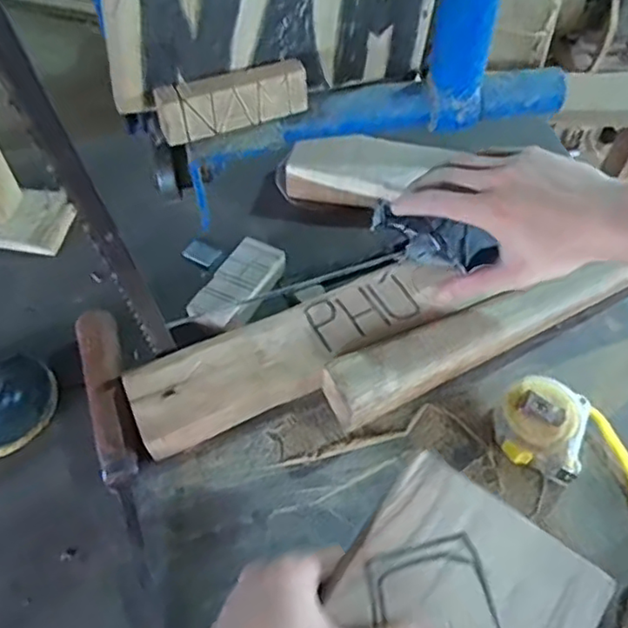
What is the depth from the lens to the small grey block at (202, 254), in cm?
59.9
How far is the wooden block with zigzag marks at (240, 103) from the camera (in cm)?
31.8
